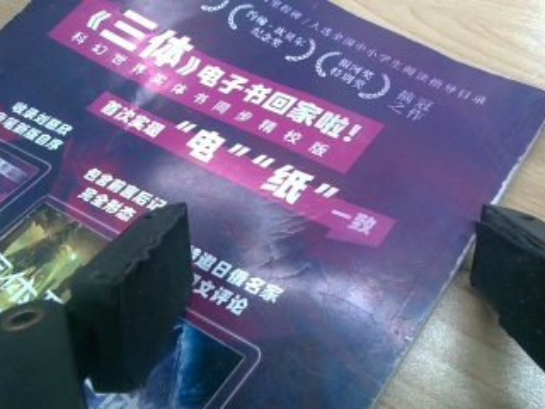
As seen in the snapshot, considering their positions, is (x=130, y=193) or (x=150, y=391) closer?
(x=150, y=391)

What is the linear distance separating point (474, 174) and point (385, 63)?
5.3cm

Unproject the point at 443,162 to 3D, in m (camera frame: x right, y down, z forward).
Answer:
(0.051, -0.012, 0.106)

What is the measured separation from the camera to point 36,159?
0.13 m

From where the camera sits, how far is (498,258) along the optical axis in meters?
0.07

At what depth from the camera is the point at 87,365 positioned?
6.2cm

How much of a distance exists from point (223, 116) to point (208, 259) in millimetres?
51

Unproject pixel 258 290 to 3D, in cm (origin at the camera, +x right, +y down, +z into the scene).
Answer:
(-0.3, 2.2, 9.6)

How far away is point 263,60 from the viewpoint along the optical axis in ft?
0.45

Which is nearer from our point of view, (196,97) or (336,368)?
(336,368)

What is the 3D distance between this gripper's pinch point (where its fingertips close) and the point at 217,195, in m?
0.04

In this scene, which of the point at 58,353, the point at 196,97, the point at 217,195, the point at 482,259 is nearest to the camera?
the point at 58,353

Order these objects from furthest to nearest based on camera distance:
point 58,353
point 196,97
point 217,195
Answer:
point 196,97
point 217,195
point 58,353

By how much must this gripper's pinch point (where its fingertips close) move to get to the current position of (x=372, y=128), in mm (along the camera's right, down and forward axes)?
(15, -33, 5)

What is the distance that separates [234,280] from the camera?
98 mm

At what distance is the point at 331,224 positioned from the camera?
4.03 inches

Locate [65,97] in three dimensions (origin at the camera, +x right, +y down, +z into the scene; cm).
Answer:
(-7.5, -3.9, 14.0)

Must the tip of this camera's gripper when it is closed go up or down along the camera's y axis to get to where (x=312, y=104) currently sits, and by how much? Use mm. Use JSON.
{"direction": "up", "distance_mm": 42}

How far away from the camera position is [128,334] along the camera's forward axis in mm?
63

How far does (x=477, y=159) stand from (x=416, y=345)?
57 millimetres

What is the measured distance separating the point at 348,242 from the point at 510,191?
5.5cm

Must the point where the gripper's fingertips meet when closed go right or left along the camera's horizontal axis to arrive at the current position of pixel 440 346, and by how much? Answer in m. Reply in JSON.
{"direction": "right", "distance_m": 0.025}

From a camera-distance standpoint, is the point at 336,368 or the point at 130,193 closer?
the point at 336,368

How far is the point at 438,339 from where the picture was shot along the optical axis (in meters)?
0.09

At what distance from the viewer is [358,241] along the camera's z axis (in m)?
0.10

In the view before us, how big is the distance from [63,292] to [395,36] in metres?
0.14

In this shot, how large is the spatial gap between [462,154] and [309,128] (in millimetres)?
48
